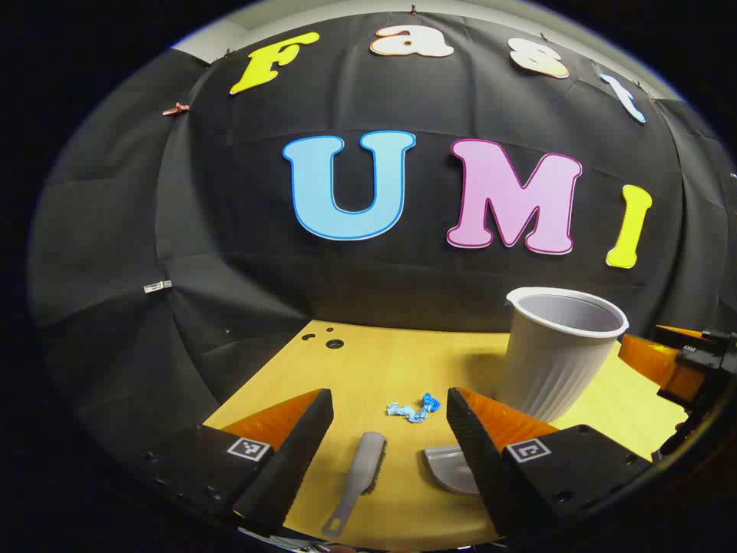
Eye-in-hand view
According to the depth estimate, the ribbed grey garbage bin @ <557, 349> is twenty-five centimetres from the camera.
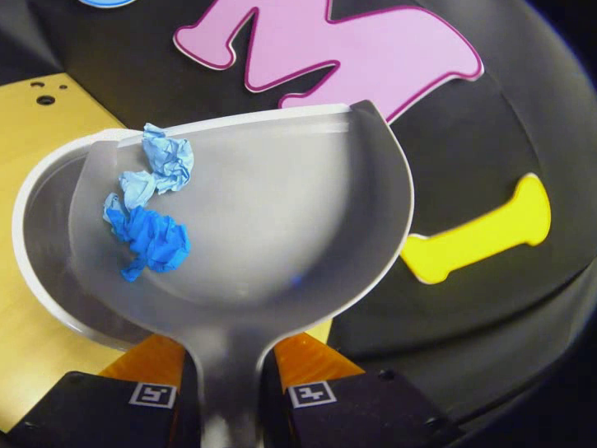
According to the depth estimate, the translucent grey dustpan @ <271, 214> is sixteen centimetres from the camera.
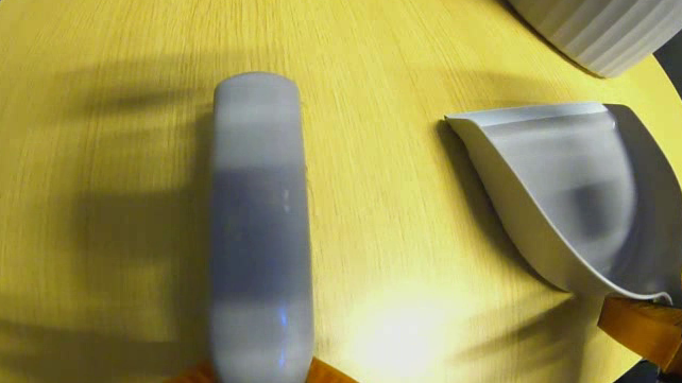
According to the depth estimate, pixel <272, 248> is eleven centimetres from the camera.
